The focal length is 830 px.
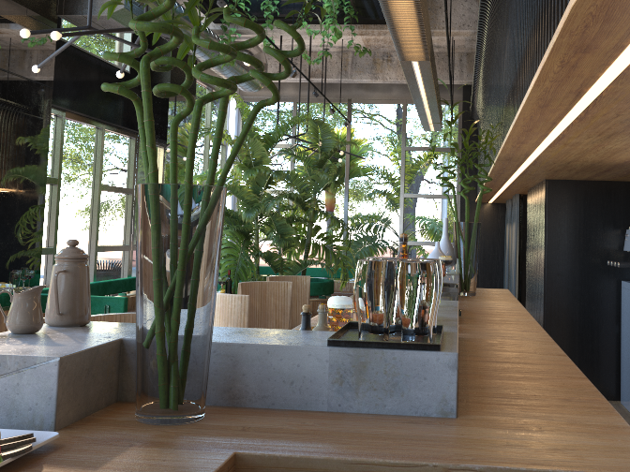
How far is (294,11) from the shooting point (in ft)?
6.16

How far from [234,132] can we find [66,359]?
42.3 ft

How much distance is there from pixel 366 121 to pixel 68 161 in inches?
258

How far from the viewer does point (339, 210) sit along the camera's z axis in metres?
14.5

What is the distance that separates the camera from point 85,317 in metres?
2.34

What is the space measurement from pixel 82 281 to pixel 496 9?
16.8 ft

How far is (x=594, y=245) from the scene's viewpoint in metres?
7.63

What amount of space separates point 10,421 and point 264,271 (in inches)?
495

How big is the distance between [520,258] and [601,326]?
131 inches

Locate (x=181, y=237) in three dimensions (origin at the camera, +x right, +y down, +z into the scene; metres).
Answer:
(-0.29, 0.00, 1.83)

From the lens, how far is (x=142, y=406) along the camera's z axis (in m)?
1.87

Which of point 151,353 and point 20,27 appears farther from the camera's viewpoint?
point 20,27

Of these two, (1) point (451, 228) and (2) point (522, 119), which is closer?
(2) point (522, 119)

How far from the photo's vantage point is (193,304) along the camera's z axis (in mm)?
1852

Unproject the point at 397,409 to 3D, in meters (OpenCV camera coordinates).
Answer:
(0.20, 0.41, 2.00)

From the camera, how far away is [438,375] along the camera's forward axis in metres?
1.98

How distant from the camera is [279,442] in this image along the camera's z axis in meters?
1.73

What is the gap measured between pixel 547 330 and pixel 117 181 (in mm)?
5422

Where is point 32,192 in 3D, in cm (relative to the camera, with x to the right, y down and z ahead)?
(-243, -39, 740)

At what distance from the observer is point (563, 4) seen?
2.31 m

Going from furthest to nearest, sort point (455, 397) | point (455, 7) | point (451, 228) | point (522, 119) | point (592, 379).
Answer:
point (451, 228), point (455, 7), point (592, 379), point (522, 119), point (455, 397)

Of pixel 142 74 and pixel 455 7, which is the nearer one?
pixel 142 74

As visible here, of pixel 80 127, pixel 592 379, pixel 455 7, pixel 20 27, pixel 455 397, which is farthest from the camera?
pixel 455 7
